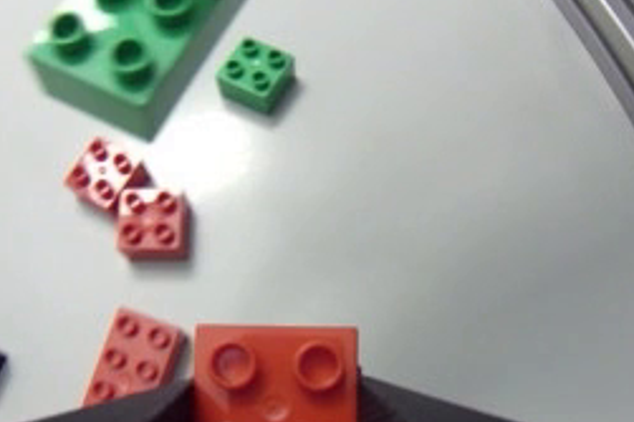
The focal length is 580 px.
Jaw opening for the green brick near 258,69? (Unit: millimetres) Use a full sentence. The green brick near 258,69 is roughly 35 mm across.
